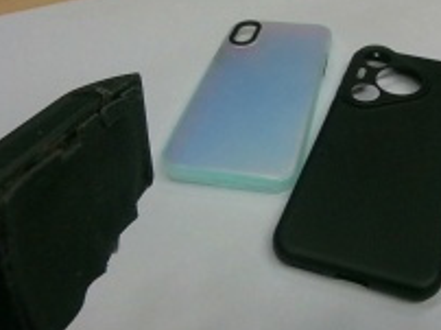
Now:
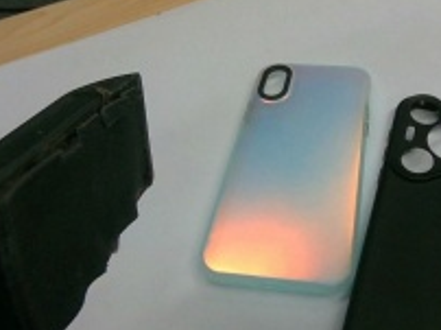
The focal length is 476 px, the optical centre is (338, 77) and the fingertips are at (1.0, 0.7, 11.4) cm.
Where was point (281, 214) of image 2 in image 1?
[239, 127]
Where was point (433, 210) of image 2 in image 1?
[374, 129]
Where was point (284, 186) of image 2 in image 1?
[245, 107]
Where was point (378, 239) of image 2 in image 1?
[322, 151]
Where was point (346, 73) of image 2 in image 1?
[309, 28]
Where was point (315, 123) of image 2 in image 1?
[277, 63]
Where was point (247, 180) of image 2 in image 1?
[212, 102]
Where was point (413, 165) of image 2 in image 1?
[360, 95]
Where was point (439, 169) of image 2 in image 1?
[383, 99]
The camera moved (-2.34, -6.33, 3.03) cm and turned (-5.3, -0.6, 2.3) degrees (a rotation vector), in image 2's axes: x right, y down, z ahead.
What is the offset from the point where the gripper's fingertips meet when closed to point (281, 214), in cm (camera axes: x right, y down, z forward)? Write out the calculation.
Match in image 1: (239, 127)
Lens distortion: small
Without the rotation = (239, 127) rotated by (5.3, 0.6, -2.3) degrees = (246, 87)
Parallax in y = 87 - 214 = -127 px
Pixels from centre = 87 - 77 = 10 px
Depth = (focal length · move down - pixels from centre · move ahead) / parallax = (476 · (-6.33) - 10 · 3.03) / (-127) = (-3013.08 - 30.3) / (-127) = -3043.38 / (-127) = 24.0 cm
Right of the camera = (x - centre x) · depth / focal length = (281 - 338) · 24.0 / 476 = -2.9 cm
Down from the camera = (y - centre y) · depth / focal length = (214 - 77) · 24.0 / 476 = 6.9 cm
Offset = (right, down, depth) - fingertips = (-2.9, 6.9, 24.0) - (1.0, 0.7, 11.4) = (-3.9, 6.2, 12.6) cm
Between the fingers? no
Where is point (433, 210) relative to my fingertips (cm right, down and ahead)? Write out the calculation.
Match in image 1: (374, 129)
Lens distortion: small
Without the rotation = (374, 129) rotated by (5.3, 0.6, -2.3) degrees = (380, 83)
Parallax in y = 83 - 210 = -127 px
Pixels from centre = 83 - 77 = 6 px
Depth = (focal length · move down - pixels from centre · move ahead) / parallax = (476 · (-6.33) - 6 · 3.03) / (-127) = (-3013.08 - 18.18) / (-127) = -3031.26 / (-127) = 23.9 cm
Right of the camera = (x - centre x) · depth / focal length = (433 - 338) · 23.9 / 476 = 4.8 cm
Down from the camera = (y - centre y) · depth / focal length = (210 - 77) · 23.9 / 476 = 6.7 cm
Offset = (right, down, depth) - fingertips = (4.8, 6.7, 23.9) - (1.0, 0.7, 11.4) = (3.8, 6.0, 12.5) cm
Between the fingers? no
